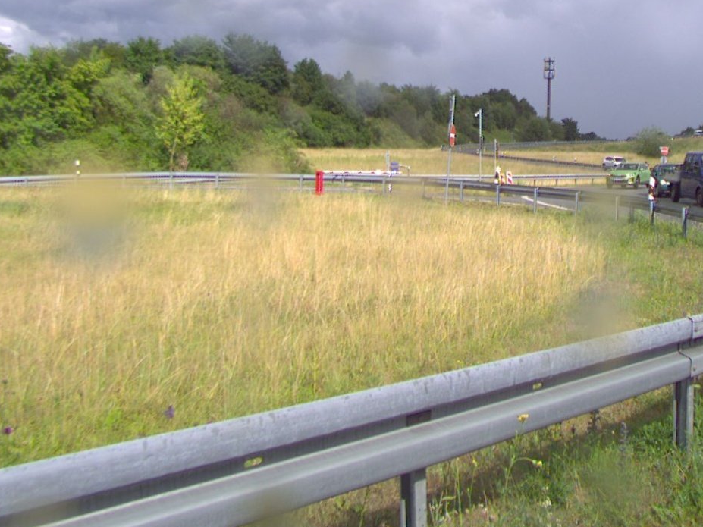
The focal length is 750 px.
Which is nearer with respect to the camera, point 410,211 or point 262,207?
point 410,211

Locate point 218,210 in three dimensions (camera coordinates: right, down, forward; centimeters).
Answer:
(-457, -184, 2701)

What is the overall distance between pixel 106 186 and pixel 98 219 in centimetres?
954

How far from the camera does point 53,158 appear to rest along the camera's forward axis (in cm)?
4924

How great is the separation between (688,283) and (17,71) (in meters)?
49.9

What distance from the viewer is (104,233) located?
20.9m

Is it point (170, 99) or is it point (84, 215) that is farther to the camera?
point (170, 99)

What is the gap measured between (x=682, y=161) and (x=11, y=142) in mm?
41388

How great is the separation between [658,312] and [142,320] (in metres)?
5.94

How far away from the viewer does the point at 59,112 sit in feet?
168

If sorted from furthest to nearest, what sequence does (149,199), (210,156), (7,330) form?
(210,156)
(149,199)
(7,330)

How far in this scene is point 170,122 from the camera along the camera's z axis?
49.9 metres

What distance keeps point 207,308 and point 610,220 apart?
13.6m

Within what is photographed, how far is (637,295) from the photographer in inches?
380

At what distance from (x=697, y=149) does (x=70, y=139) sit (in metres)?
38.3

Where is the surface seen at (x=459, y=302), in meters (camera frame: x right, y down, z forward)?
(1.18, 0.40, 8.14)

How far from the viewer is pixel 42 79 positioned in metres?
51.3

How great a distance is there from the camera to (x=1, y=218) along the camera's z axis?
25909mm

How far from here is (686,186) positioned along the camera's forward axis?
85.9 feet

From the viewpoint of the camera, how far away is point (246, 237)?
18.0 meters

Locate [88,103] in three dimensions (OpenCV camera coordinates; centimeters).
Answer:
(-1741, -1040, 5217)

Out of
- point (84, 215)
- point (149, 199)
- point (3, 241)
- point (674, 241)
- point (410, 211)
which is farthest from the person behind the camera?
point (149, 199)

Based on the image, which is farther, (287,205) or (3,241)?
(287,205)
